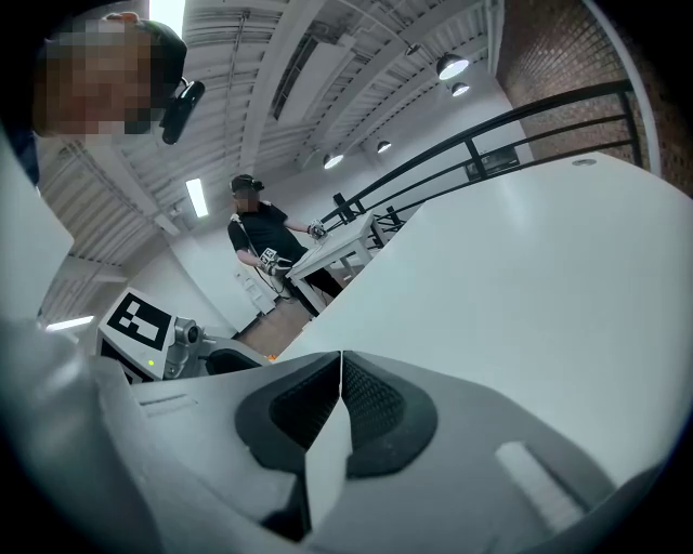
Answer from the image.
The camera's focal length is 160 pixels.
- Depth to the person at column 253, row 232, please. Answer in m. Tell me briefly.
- About 1.07 m from the camera.
